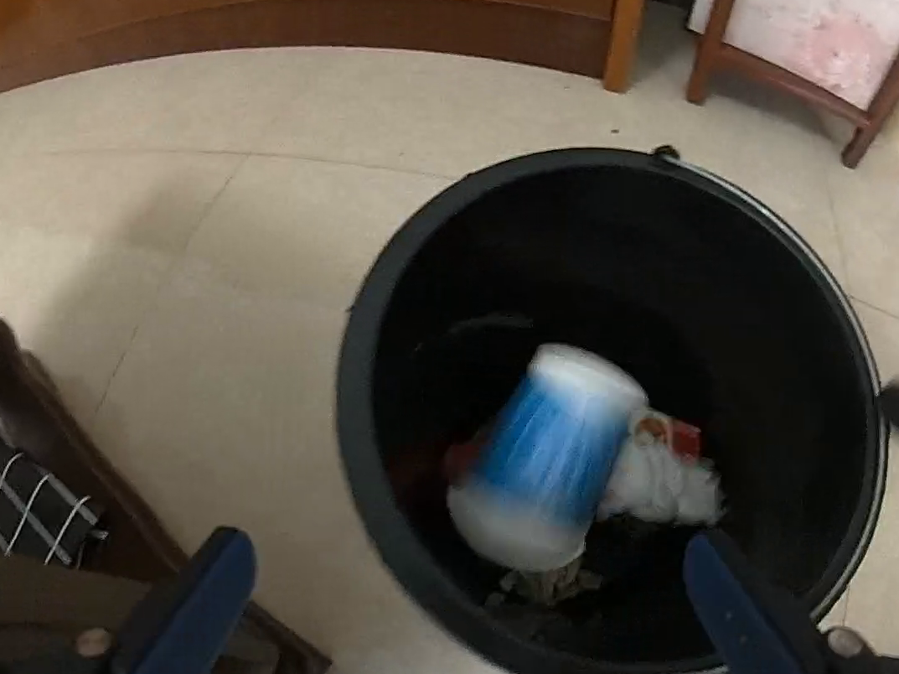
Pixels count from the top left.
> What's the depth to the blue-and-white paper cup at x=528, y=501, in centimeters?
Roughly 20.9 centimeters
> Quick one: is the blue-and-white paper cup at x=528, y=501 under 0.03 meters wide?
No
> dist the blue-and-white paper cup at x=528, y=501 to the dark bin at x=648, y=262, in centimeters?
Roughly 16.6 centimeters
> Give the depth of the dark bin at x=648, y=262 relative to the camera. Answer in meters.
Roughly 0.285 meters
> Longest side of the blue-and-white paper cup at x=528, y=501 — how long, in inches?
Roughly 4.0 inches
